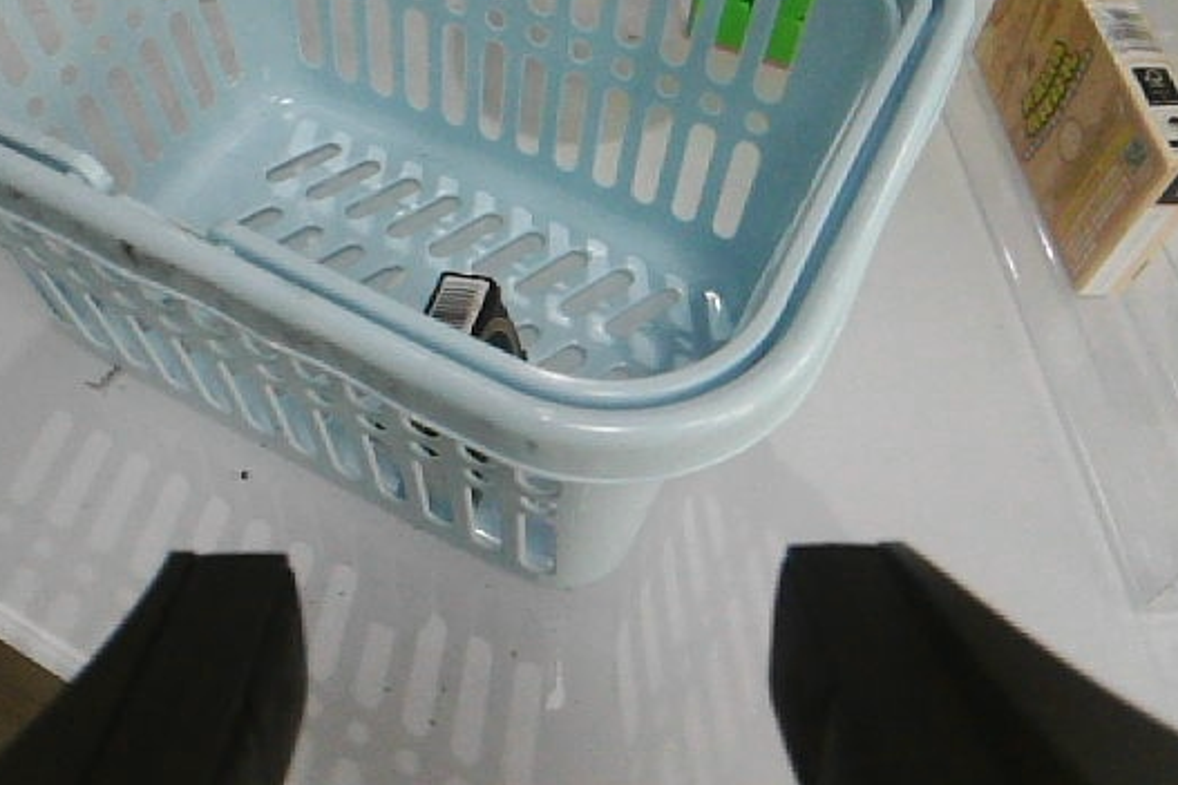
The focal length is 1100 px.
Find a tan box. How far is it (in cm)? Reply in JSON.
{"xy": [1103, 99], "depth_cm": 45.8}
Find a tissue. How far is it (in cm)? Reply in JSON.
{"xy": [479, 311], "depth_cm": 40.0}
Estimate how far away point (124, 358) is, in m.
0.43
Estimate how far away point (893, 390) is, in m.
0.46
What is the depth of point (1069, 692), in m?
0.08
